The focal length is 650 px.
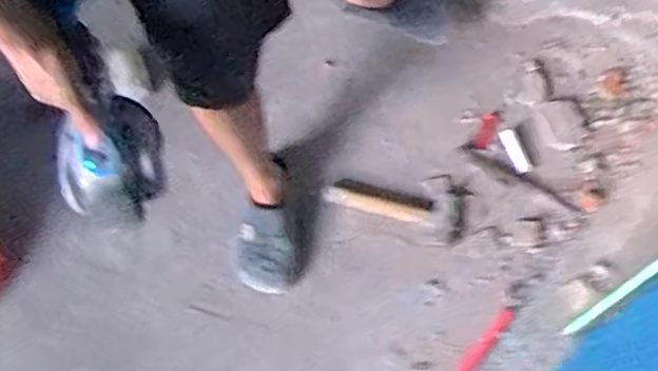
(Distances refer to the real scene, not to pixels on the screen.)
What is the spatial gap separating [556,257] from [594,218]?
0.311ft

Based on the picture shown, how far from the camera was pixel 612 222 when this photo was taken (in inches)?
41.80

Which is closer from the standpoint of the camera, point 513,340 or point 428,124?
point 513,340

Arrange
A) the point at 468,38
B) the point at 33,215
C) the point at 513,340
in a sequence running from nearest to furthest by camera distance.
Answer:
the point at 513,340 < the point at 33,215 < the point at 468,38

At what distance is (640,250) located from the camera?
1020 mm

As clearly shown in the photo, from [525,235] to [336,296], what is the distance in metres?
0.33

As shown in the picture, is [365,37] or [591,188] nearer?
[591,188]

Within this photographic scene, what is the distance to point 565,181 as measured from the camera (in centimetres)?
111.0

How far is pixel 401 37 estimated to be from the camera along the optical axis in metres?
1.22

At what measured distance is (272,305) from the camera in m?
1.03

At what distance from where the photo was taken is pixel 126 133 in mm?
667

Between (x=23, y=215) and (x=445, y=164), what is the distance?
2.392 feet

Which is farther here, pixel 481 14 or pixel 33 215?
pixel 481 14

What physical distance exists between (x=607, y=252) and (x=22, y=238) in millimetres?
950

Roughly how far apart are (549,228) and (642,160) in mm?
209

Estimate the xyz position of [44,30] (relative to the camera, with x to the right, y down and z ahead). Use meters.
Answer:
(-0.243, -0.133, 0.555)

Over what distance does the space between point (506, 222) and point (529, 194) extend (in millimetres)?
66

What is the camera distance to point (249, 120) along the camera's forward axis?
952mm

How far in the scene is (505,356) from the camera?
989mm

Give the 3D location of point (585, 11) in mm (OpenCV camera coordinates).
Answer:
(489, -332, 1234)

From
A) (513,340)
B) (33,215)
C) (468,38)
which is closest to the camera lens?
(513,340)

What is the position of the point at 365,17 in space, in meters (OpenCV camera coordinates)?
(0.068, -0.316, 1.220)

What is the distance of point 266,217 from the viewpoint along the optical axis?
1078 millimetres
